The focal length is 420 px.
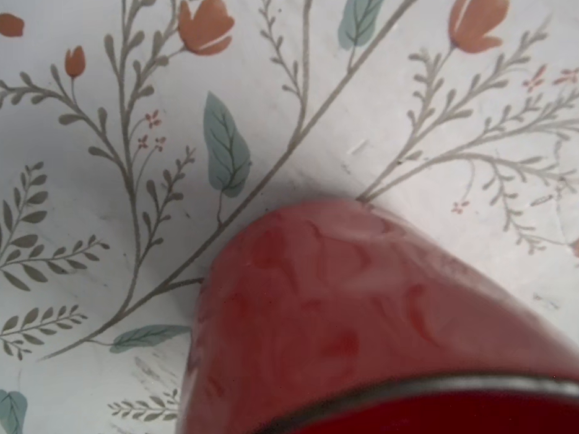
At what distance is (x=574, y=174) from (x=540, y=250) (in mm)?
23

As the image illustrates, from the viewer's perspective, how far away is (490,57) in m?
0.14

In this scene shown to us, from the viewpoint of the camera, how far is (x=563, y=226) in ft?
0.50

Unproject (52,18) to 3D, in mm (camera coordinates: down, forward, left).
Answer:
(-58, 118, 73)

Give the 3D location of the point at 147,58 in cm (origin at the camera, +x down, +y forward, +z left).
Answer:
(-4.6, 12.4, 4.4)

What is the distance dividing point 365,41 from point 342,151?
30 millimetres

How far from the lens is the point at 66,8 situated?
0.12 meters

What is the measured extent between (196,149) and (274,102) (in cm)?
2.8

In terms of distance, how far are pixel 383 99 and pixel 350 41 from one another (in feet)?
0.06

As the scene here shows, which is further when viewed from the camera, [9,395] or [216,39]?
[9,395]

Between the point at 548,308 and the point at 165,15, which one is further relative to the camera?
the point at 548,308

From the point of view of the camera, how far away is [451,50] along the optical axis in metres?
0.13

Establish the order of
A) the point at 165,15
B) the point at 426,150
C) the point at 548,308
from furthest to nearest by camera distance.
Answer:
1. the point at 548,308
2. the point at 426,150
3. the point at 165,15

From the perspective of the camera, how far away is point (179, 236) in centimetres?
14.3

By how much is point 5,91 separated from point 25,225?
1.77 inches

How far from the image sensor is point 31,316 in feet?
0.49

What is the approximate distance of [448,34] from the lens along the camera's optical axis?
5.21 inches

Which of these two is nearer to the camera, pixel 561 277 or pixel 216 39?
pixel 216 39

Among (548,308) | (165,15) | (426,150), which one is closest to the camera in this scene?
(165,15)

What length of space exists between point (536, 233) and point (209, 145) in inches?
4.14

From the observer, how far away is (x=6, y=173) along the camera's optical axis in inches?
5.12

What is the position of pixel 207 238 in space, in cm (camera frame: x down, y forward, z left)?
(0.7, 14.4, 2.9)

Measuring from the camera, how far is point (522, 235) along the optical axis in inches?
6.04
